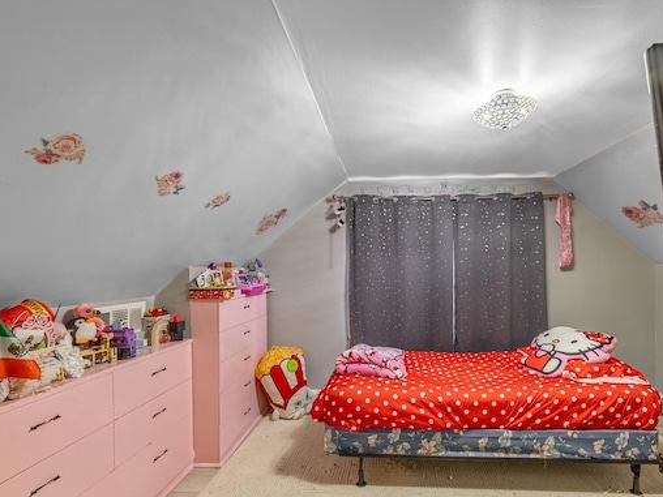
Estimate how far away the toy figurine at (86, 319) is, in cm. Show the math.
Endpoints: (89, 304), (89, 339)
True span: about 20.2 cm
Span in pixels = 339 - 304 = 35 px
Focal length: about 360 px
Depth = focal length * true span / span in pixels = 360 * 20.2 / 35 = 207.8 cm
